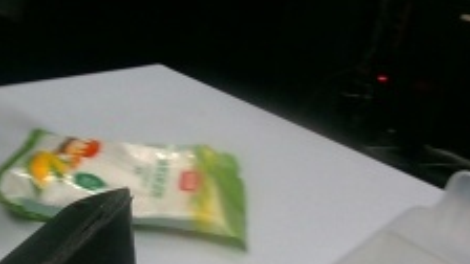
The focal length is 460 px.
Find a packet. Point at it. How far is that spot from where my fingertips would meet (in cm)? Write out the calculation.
Where the fingertips would meet: at (308, 221), depth: about 11.2 cm
Packet: at (181, 179), depth: about 42.8 cm
Forward = object depth - fingertip depth = 42.8 - 11.2 = 31.6 cm
Right of the fingertips: about -9.4 cm
Down from the fingertips: about -2.1 cm
Distance = sqrt(forward^2 + right^2 + down^2) = sqrt(31.6^2 + (-9.4)^2 + (-2.1)^2) = 33.0 cm
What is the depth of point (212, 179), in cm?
42.9
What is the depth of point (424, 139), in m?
2.076
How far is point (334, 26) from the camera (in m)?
1.754
